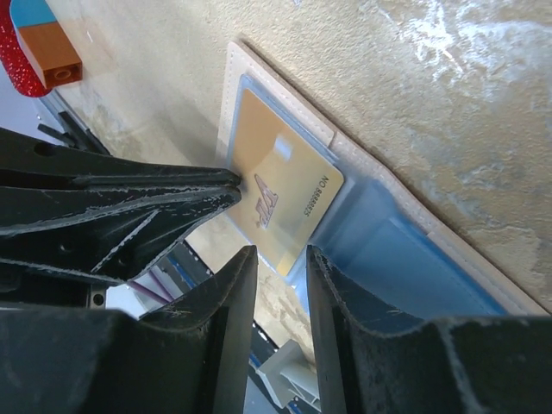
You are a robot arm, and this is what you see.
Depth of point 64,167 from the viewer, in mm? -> 138 mm
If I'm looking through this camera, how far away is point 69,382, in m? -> 0.030 m
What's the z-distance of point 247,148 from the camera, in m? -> 0.153 m
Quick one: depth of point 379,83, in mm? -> 96 mm
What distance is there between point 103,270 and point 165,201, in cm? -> 5.2 cm
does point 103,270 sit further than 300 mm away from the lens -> No
